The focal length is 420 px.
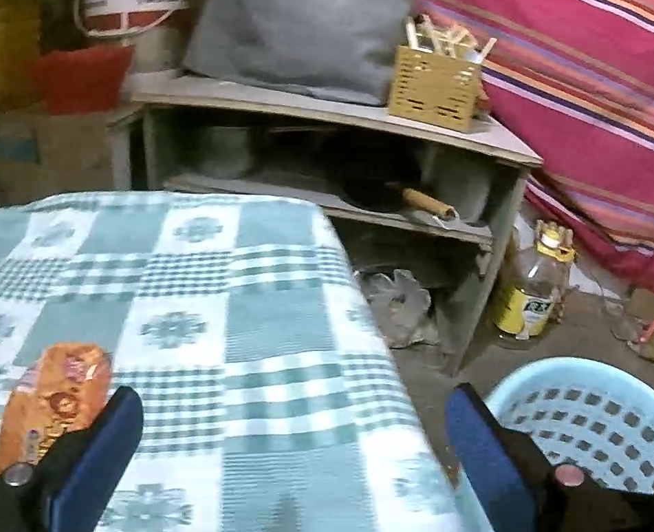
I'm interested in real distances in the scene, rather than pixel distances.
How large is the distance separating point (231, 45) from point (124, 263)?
0.671 metres

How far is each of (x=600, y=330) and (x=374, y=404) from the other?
131.9 cm

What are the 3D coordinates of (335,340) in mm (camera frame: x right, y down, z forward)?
(7, 54, 308)

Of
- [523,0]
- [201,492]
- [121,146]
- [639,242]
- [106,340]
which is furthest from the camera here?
[639,242]

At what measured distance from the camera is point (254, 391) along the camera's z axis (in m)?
0.260

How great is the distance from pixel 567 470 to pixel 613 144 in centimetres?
123.8

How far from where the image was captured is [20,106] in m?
0.727

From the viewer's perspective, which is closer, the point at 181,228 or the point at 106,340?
the point at 106,340

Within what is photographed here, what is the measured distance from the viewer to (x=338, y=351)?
297mm

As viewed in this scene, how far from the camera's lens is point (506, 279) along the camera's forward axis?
1058 millimetres

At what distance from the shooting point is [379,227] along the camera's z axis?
1.045m

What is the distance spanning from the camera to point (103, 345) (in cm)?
27.0

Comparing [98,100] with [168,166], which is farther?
[168,166]

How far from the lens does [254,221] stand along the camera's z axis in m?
0.443

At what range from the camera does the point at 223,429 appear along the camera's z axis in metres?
0.231

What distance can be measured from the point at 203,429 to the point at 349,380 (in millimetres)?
101

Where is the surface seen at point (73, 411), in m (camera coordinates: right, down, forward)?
(-0.155, 0.091, 0.215)

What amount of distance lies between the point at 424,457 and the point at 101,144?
0.678m

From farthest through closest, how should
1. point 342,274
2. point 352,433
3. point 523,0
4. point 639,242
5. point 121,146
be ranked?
point 639,242, point 523,0, point 121,146, point 342,274, point 352,433

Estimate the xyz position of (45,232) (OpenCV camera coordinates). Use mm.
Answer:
(-296, -36, 376)

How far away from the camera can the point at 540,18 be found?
82.8 centimetres

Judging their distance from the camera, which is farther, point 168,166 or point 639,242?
point 639,242

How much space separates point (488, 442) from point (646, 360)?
1476 mm
